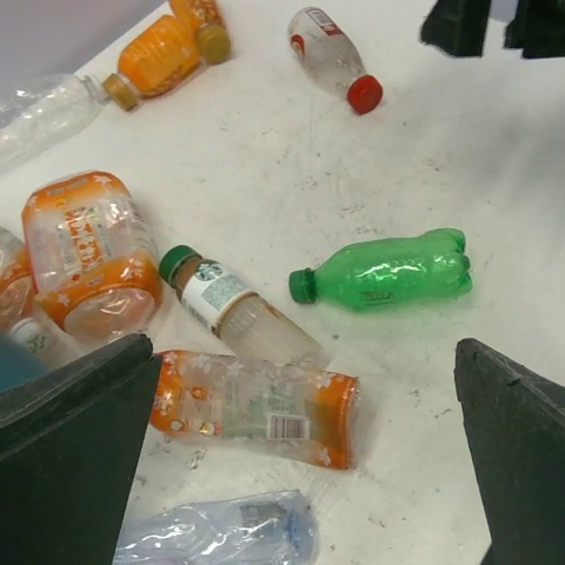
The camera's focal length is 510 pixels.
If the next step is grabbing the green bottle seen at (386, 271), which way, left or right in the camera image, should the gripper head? right
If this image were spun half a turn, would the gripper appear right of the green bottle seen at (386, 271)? yes
